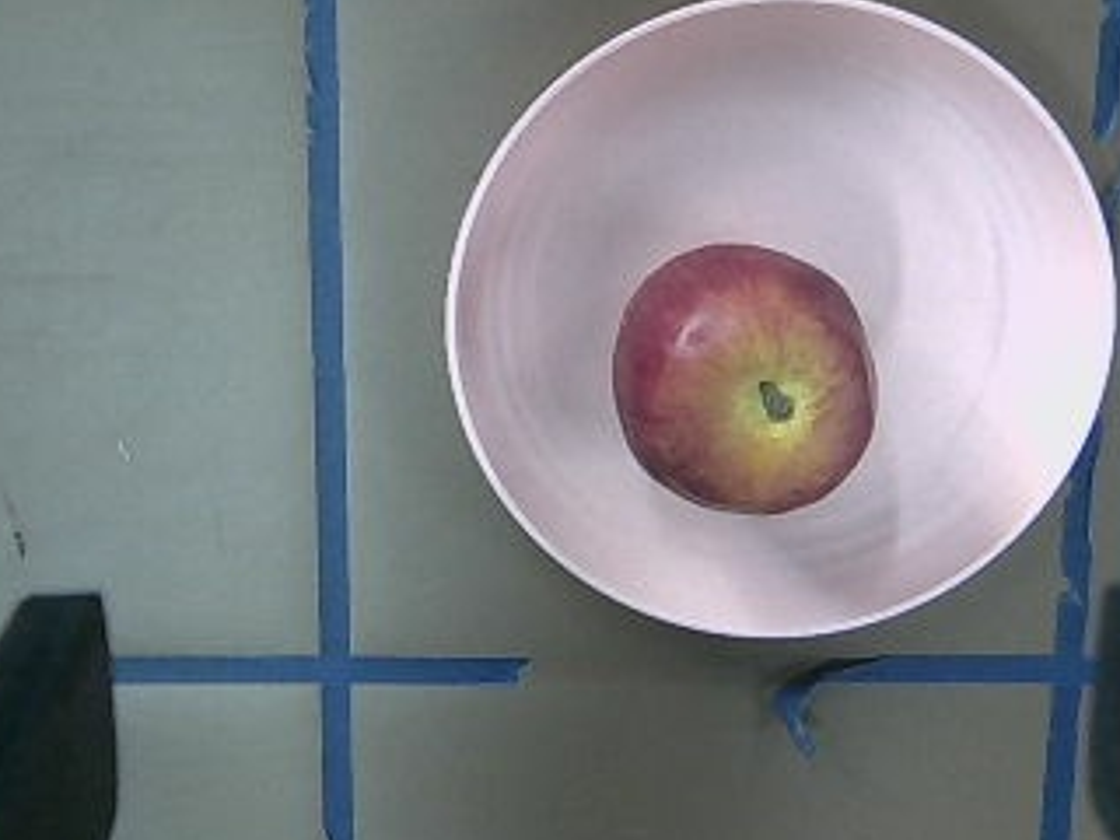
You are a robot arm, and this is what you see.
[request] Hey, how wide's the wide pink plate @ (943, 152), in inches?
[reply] 7.6 in
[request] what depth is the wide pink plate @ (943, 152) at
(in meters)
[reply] 0.485 m
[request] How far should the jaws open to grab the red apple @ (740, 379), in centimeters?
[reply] 7.0 cm
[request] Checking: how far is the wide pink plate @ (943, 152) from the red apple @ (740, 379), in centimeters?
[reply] 10.5 cm
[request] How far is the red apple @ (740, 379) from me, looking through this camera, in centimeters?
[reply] 43.6 cm
